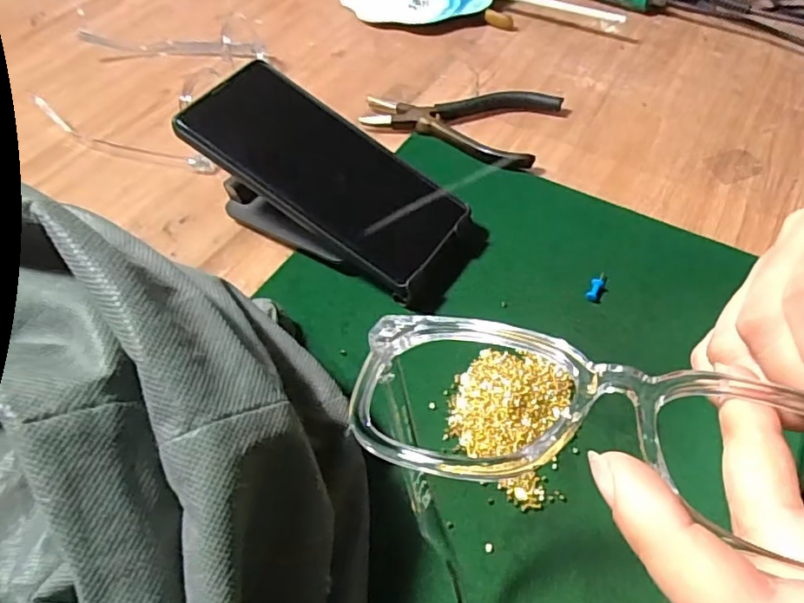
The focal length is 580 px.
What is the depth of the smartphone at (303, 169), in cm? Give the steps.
Opposite edges: (206, 92), (440, 260)
Actual span parallel to the image plane ≈ 17.1 cm
Span in pixels = √((440 − 206)² + (260 − 92)²) = 288 px
Distance = focal length × actual span ÷ span in pixels = 580 × 17.1 ÷ 288 = 34.4 cm
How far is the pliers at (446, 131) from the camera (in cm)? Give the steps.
Opposite edges: (362, 116), (562, 114)
Actual span parallel to the image plane ≈ 15.2 cm
Span in pixels = √((562 − 362)² + (116 − 114)²) = 200 px
Distance = focal length × actual span ÷ span in pixels = 580 × 15.2 ÷ 200 = 44.1 cm
